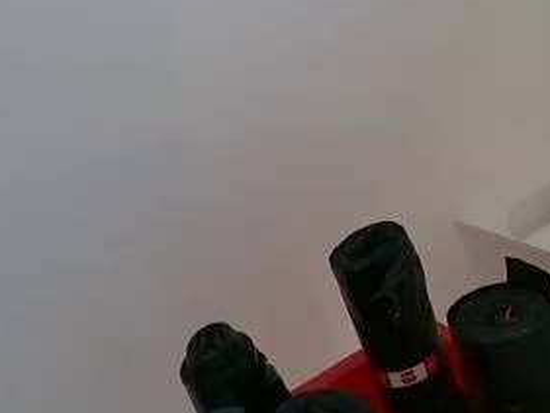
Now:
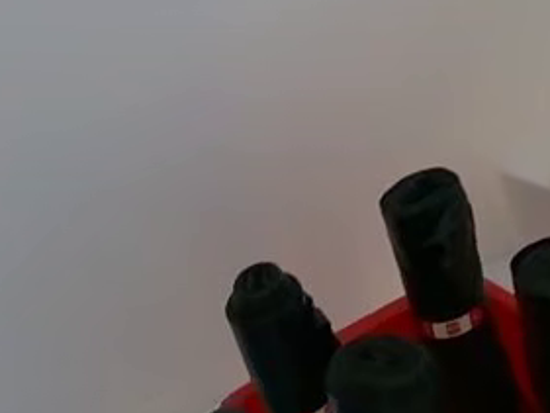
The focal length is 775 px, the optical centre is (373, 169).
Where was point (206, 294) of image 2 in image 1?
[173, 354]
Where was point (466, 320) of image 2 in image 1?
[421, 368]
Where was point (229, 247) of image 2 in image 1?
[194, 306]
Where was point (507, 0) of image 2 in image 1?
[456, 53]
